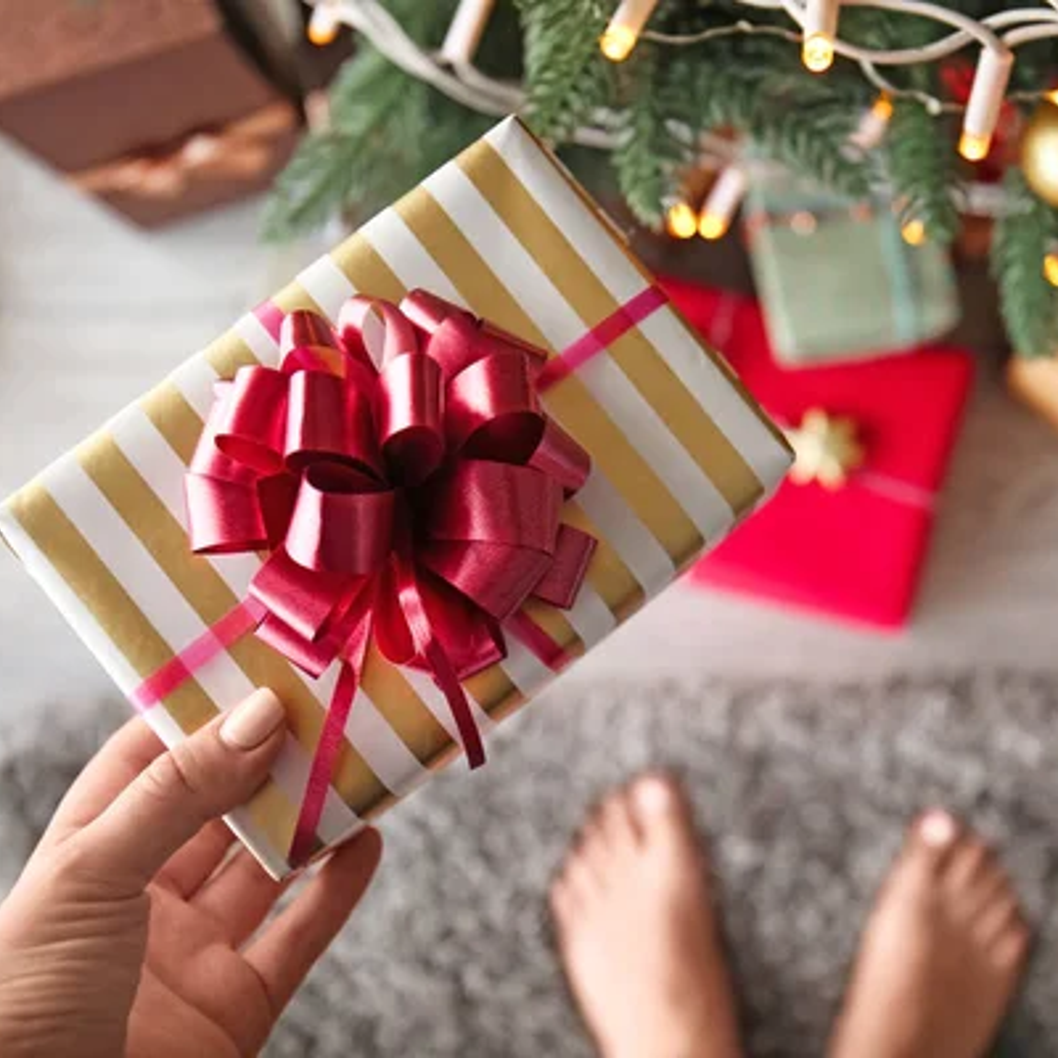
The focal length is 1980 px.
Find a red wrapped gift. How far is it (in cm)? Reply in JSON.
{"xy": [871, 495], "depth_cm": 123.0}
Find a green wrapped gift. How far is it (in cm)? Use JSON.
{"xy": [842, 273], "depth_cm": 119.6}
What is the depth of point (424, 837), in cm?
123.3
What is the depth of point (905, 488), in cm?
123.1
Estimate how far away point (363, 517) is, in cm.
78.3
